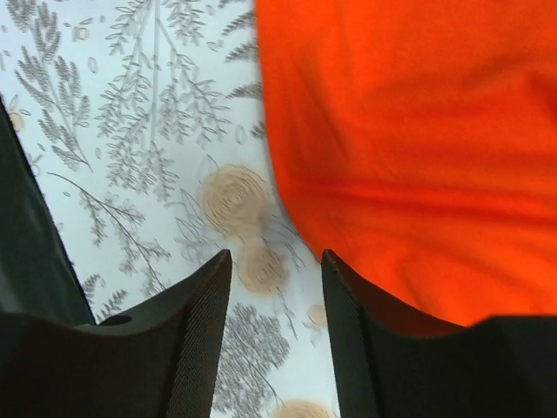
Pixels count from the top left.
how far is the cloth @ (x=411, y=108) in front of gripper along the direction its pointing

approximately 6.2 centimetres

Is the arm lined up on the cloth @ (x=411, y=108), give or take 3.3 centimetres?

no

